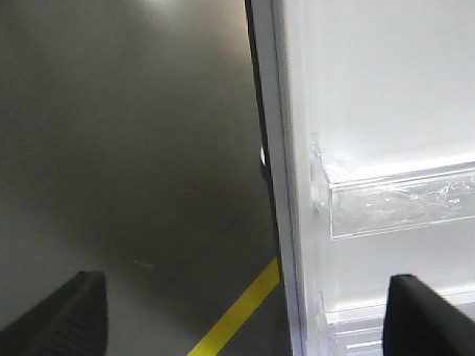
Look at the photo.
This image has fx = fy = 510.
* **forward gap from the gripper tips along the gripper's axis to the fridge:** 39.6 centimeters
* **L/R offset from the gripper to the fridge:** right 16.8 centimeters
